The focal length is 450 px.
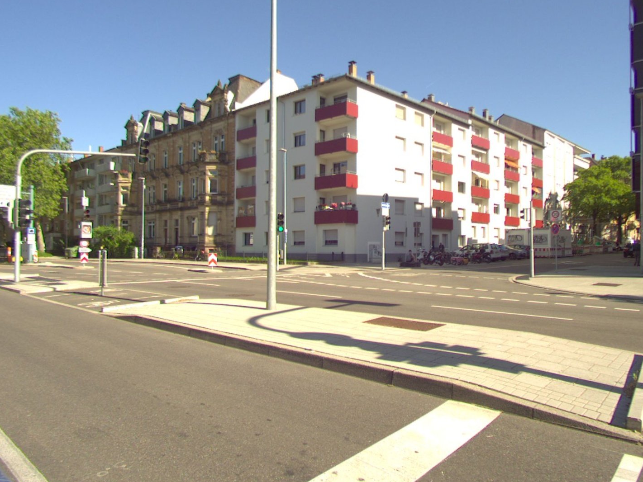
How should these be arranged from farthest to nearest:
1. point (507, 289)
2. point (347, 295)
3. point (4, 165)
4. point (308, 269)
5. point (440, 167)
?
1. point (4, 165)
2. point (440, 167)
3. point (308, 269)
4. point (507, 289)
5. point (347, 295)

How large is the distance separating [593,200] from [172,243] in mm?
53388

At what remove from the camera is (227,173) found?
4519cm

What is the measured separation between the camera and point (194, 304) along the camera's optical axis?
423 inches

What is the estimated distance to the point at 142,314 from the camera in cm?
968

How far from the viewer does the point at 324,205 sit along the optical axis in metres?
38.0

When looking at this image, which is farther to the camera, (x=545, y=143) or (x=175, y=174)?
(x=545, y=143)

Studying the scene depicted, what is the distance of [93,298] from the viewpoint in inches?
522

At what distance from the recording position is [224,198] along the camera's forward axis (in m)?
44.9

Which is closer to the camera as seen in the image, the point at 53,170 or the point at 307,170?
the point at 307,170

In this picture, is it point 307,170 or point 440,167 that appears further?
point 440,167

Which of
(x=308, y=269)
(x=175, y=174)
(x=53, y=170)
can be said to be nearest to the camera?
(x=308, y=269)

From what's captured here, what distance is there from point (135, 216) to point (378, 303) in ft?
170

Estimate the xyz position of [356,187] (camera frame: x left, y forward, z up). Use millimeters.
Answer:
(-2787, 35497, 4077)

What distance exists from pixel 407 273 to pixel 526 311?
638 inches

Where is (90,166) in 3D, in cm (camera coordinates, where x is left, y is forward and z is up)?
(3444, 6858, 1083)

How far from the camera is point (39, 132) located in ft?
201

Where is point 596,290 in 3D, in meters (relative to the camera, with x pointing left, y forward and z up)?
(-9.77, 15.70, -1.72)

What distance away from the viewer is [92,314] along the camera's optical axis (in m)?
10.5

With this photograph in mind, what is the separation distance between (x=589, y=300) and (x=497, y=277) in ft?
30.6

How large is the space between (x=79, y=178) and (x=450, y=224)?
54.1m

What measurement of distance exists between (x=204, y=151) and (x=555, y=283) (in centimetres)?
3833

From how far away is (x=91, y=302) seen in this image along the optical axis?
40.5 ft
